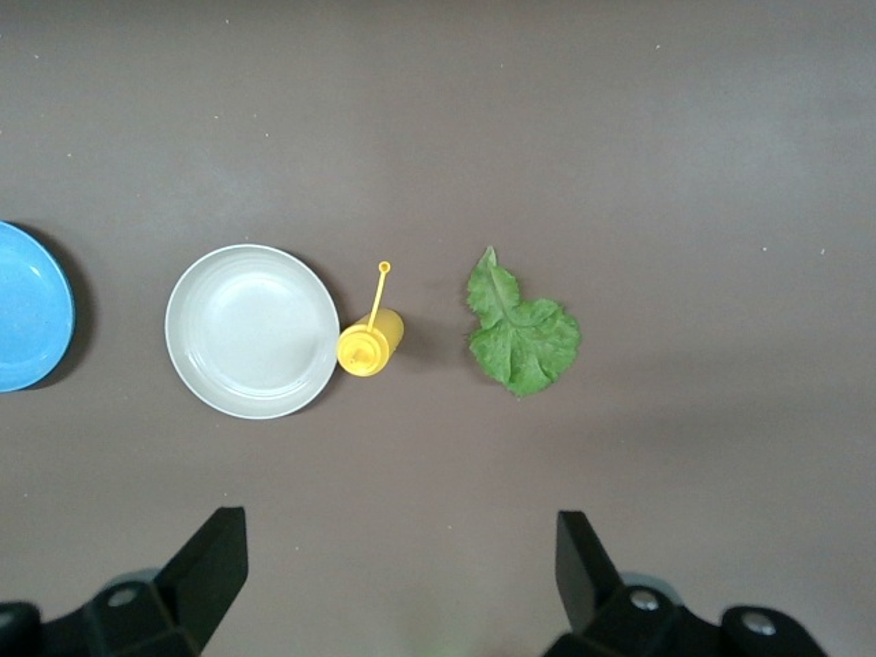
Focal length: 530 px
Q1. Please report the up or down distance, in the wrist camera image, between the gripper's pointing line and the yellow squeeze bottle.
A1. up 1.2 cm

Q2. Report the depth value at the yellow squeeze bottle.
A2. 45.9 cm

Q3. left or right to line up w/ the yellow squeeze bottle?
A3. left

